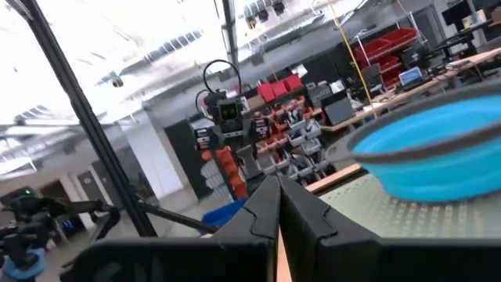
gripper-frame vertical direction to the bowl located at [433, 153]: down
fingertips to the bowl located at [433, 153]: 184 mm
